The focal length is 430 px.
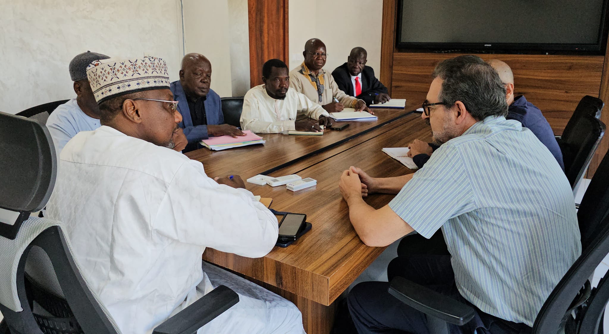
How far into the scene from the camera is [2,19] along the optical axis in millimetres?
2703

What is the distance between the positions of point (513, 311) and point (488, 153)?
431mm

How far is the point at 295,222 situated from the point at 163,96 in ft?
1.76

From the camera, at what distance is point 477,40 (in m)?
4.78

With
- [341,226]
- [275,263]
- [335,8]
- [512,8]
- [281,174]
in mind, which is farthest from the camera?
[335,8]

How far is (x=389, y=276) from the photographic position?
1.75 m

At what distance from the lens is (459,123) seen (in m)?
1.37

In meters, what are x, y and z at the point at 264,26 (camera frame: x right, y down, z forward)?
(-0.38, -1.34, 4.11)

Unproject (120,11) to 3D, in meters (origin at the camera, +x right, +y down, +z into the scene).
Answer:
(-1.44, -1.22, 3.38)

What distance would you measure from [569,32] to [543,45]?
25 centimetres

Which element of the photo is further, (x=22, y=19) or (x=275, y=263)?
(x=22, y=19)

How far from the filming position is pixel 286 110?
330 centimetres

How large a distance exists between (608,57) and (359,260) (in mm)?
4250

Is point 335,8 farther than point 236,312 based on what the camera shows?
Yes

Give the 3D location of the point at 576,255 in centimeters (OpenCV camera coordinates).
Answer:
(77, 25, 123)

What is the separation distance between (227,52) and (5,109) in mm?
1759

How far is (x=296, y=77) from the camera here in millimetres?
3990

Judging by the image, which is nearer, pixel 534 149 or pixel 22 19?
pixel 534 149

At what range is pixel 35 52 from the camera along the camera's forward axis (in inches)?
115

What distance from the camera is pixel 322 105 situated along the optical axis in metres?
3.98

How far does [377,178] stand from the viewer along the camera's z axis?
1.73 meters

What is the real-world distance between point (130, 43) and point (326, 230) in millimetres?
2869

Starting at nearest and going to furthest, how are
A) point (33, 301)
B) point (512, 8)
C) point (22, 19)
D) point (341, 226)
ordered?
point (33, 301) < point (341, 226) < point (22, 19) < point (512, 8)
